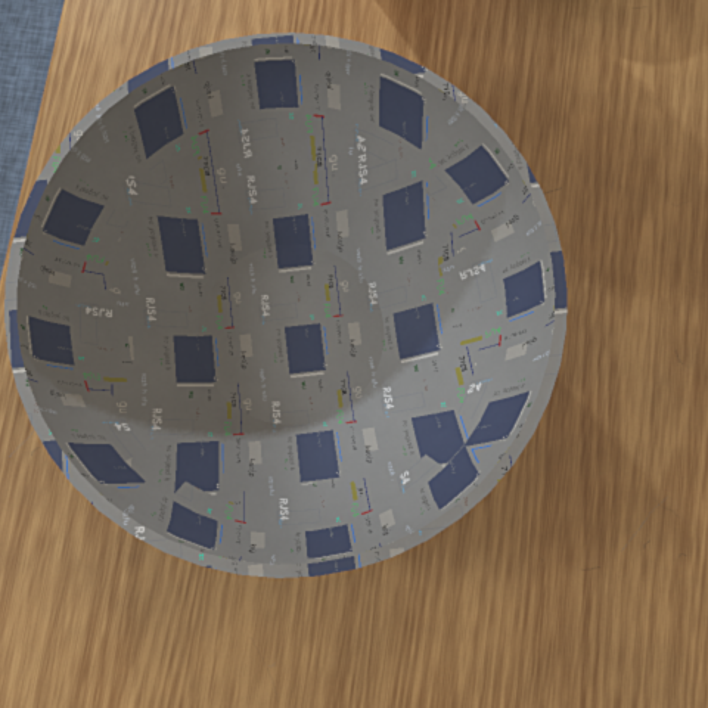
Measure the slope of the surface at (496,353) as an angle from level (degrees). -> 53 deg
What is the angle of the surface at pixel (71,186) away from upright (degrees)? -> 17 deg
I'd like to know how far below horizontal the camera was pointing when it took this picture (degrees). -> 79 deg
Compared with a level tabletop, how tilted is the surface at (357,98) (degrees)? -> 62 deg
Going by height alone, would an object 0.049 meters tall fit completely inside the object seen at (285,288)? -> yes
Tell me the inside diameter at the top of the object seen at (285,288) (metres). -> 0.218 meters
